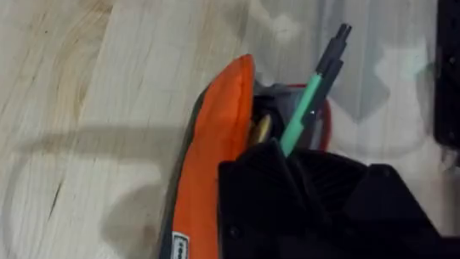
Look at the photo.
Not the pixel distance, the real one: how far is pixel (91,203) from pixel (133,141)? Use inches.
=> Approximately 2.6 in.
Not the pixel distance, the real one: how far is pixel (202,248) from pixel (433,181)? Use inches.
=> Approximately 11.3 in.
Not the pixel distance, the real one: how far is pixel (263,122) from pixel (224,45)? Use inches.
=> Approximately 4.0 in.
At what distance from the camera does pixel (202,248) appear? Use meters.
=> The depth is 0.230 m.
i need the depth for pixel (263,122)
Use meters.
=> Close to 0.281 m.
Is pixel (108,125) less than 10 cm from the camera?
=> Nope
